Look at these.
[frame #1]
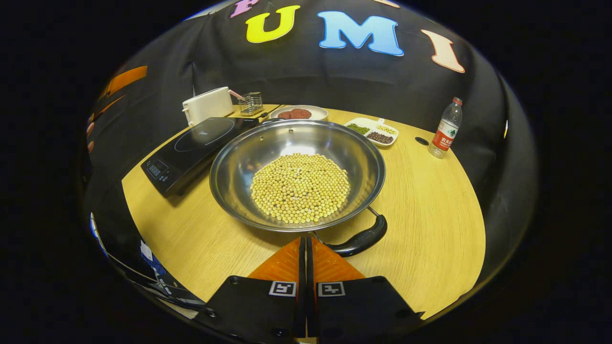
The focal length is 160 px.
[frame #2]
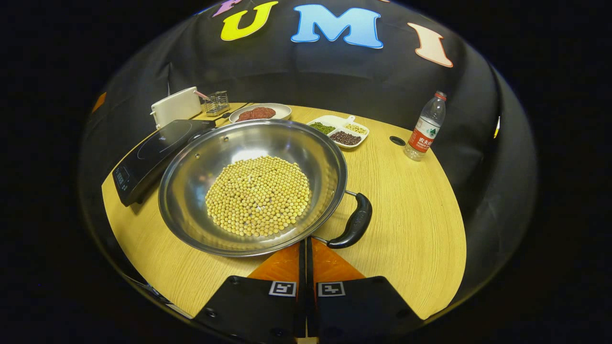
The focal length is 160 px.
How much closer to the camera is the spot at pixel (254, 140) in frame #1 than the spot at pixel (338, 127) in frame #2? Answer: 4.7 inches
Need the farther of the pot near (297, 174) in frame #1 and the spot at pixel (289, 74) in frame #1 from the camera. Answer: the spot at pixel (289, 74) in frame #1
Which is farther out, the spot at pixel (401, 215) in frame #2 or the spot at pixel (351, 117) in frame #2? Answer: the spot at pixel (351, 117) in frame #2
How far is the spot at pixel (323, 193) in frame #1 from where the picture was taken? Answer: 9.7 inches
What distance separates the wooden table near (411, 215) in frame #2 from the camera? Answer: 8.6 inches
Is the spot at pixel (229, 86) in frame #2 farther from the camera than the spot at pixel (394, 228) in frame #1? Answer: yes
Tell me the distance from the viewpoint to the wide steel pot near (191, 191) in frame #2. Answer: 7.6 inches
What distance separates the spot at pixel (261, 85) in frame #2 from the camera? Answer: 21.9 inches
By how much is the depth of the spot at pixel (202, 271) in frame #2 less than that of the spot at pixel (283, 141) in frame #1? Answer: 7.4 inches
